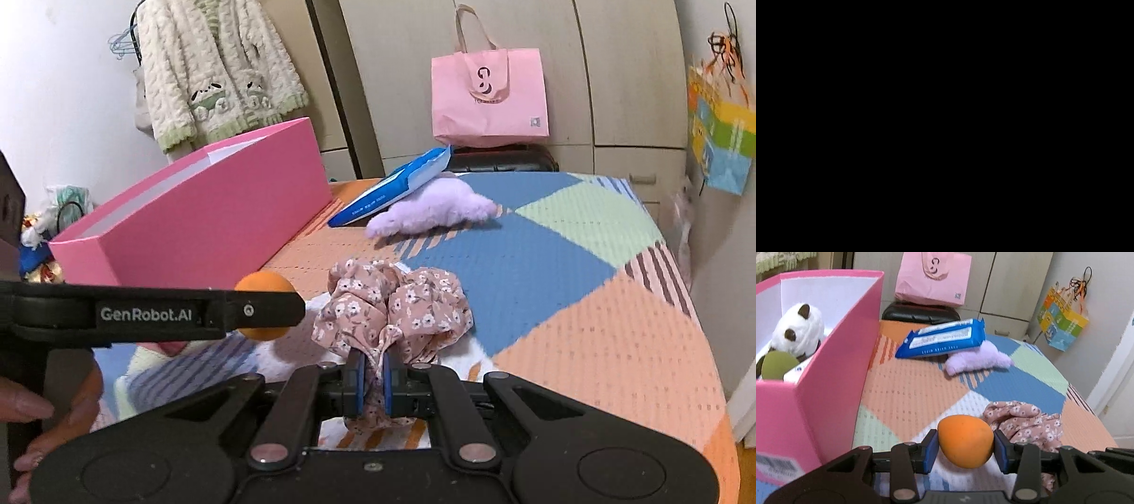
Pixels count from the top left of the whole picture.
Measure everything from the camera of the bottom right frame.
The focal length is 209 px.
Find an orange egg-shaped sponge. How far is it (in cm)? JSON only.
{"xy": [964, 441], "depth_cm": 13.8}
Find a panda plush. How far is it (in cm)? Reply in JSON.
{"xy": [798, 329], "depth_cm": 19.1}
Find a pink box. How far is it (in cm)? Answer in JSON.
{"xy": [830, 370], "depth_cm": 9.9}
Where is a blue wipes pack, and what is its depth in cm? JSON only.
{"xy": [943, 337], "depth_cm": 28.6}
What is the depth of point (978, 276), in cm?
98.4
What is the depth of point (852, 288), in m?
0.272
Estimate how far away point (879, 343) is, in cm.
31.3
